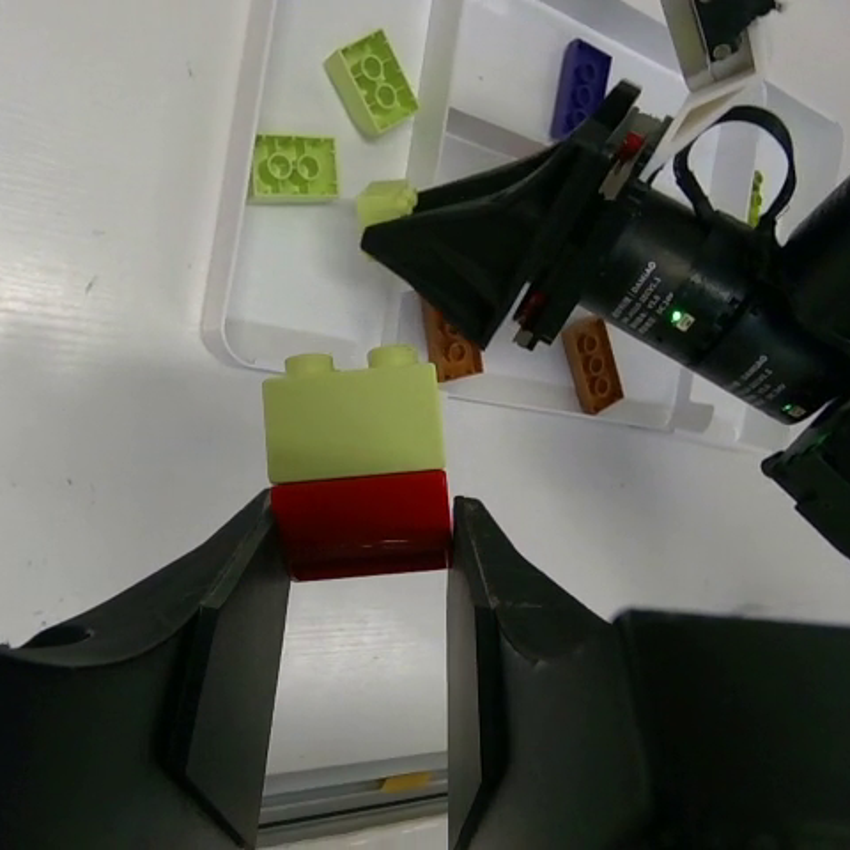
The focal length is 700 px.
The longest visible dimension of the yellow-green lego at <353, 424> is 3.2 centimetres.
The true width of the yellow-green lego at <353, 424> is 1.9 centimetres.
The yellow-green lego at <353, 424> has a depth from the camera of 12.6 centimetres.
